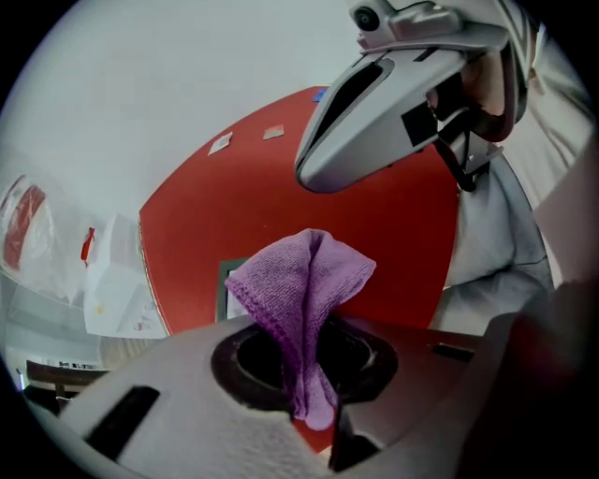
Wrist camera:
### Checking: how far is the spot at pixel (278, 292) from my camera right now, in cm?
About 7.4 cm

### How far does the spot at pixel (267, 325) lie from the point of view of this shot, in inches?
About 2.5 in

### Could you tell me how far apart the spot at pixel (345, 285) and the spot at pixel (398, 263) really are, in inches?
About 4.2 in

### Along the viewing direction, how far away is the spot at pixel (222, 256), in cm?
About 19.8 cm

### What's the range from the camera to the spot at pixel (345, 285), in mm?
About 90 mm

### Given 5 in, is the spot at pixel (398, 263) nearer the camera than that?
No

